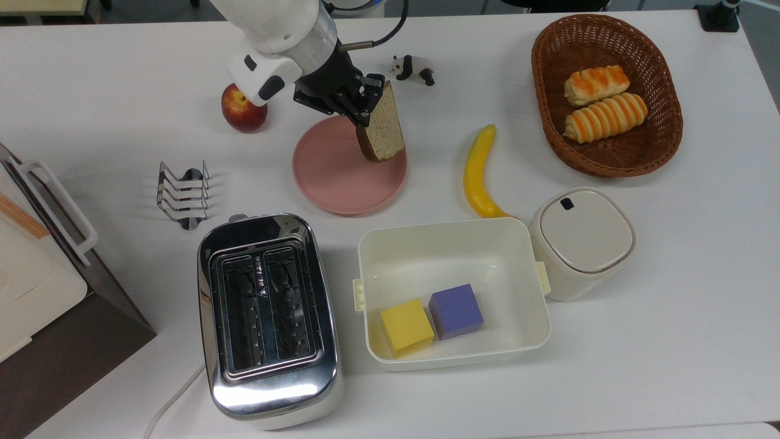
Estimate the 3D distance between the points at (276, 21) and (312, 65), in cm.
7.6
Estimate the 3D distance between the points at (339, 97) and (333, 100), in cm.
2.3
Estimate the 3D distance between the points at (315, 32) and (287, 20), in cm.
3.9
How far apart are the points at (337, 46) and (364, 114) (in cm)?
14.1
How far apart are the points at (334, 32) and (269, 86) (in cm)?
9.5
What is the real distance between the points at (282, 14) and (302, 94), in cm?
20.2
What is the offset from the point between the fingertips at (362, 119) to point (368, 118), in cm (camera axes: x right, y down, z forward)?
1.0, 0.2, -1.9
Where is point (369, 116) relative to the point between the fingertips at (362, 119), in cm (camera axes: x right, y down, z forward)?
1.0, -0.1, -1.9
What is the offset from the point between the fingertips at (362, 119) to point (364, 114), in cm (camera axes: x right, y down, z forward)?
0.4, -0.1, -3.1
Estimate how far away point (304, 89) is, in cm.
65.3
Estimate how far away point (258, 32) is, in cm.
54.2
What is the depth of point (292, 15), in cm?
53.9
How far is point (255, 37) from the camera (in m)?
0.556
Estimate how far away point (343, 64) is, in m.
0.643
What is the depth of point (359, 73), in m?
0.679
